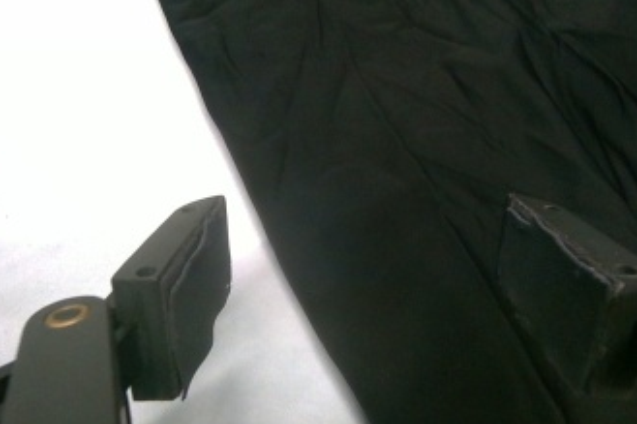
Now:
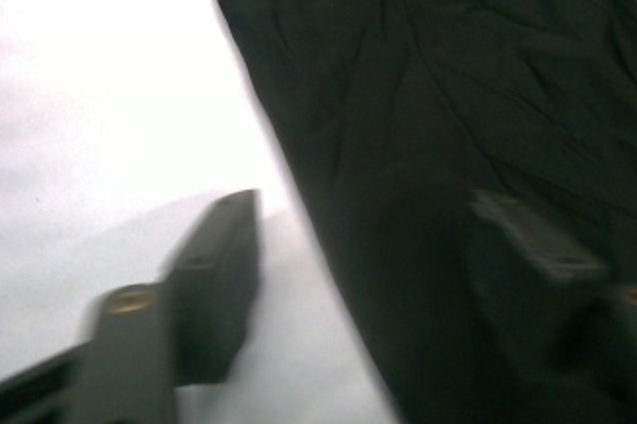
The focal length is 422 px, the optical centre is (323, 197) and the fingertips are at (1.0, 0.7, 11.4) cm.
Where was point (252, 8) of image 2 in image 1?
[202, 34]
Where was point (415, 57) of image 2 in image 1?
[351, 71]
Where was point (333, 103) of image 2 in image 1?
[278, 116]
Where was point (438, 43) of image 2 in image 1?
[371, 58]
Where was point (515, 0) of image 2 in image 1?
[439, 18]
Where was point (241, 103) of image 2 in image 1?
[195, 120]
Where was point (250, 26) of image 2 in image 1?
[201, 50]
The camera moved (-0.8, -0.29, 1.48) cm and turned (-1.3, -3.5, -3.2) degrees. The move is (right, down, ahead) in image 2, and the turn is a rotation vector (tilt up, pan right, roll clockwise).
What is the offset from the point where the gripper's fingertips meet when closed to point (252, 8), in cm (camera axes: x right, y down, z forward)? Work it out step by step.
Same point in image 1: (202, 34)
Lens distortion: small
With the camera's turn undone = (202, 34) rotated by (1.3, 3.5, 3.2) degrees = (238, 20)
Disparity in x = 238 − 252 = -14 px
Pixels from centre = 238 − 323 = -85 px
Depth = (focal length × move right − pixels from centre × move ahead) ÷ disparity = (422 × (-0.8) − (-85) × 1.48) ÷ (-14) = (-337.6 − (-125.8)) ÷ (-14) = -211.8 ÷ (-14) = 15.1 cm
Right of the camera = (x − centre x) × depth ÷ focal length = (252 − 323) × 15.1 ÷ 422 = -2.5 cm
Down from the camera = (y − centre y) × depth ÷ focal length = (8 − 197) × 15.1 ÷ 422 = -6.8 cm
Offset = (right, down, depth) − fingertips = (-2.5, -6.8, 15.1) − (1.0, 0.7, 11.4) = (-3.5, -7.5, 3.7) cm
Would closing now pinch that exact spot? no
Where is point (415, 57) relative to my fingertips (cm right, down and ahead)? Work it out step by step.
Same point in image 1: (351, 71)
Lens distortion: small
With the camera's turn undone = (351, 71) rotated by (1.3, 3.5, 3.2) degrees = (385, 62)
Disparity in x = 385 − 415 = -30 px
Pixels from centre = 385 − 323 = 62 px
Depth = (focal length × move right − pixels from centre × move ahead) ÷ disparity = (422 × (-0.8) − 62 × 1.48) ÷ (-30) = (-337.6 − 91.76) ÷ (-30) = -429.36 ÷ (-30) = 14.3 cm
Right of the camera = (x − centre x) × depth ÷ focal length = (415 − 323) × 14.3 ÷ 422 = 3.1 cm
Down from the camera = (y − centre y) × depth ÷ focal length = (57 − 197) × 14.3 ÷ 422 = -4.7 cm
Offset = (right, down, depth) − fingertips = (3.1, -4.7, 14.3) − (1.0, 0.7, 11.4) = (2.1, -5.4, 2.9) cm
Would closing now pinch that exact spot? no
